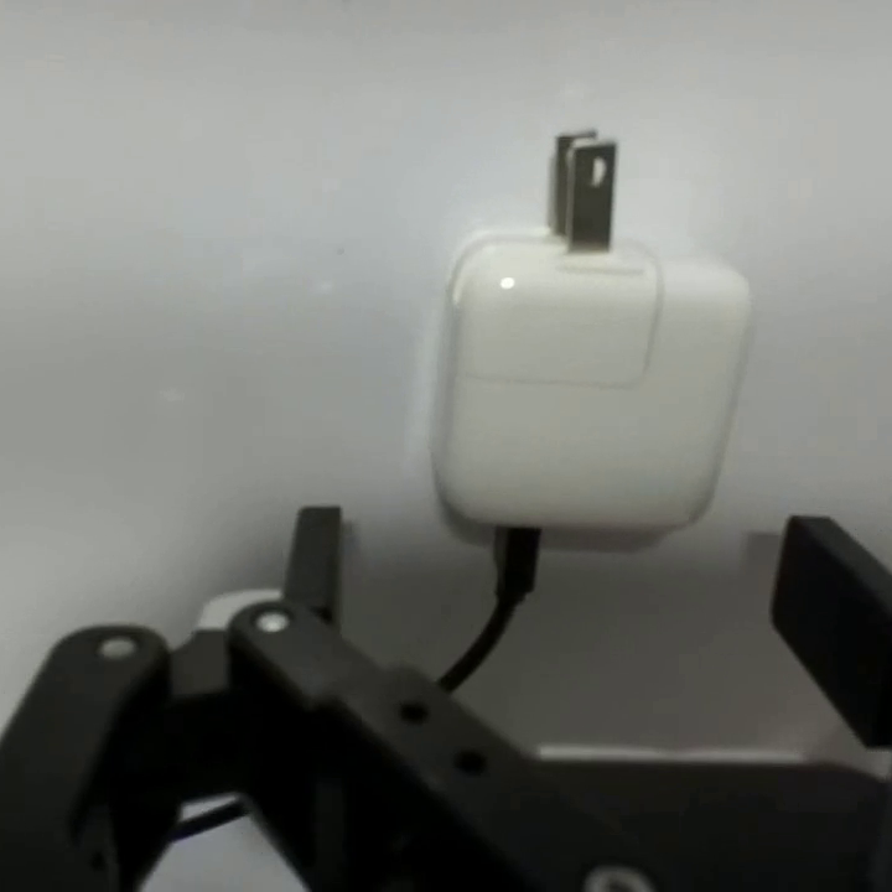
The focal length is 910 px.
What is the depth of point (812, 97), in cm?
14.8
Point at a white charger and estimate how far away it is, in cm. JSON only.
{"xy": [587, 409], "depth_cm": 14.0}
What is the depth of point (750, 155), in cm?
15.2
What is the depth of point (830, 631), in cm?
14.4
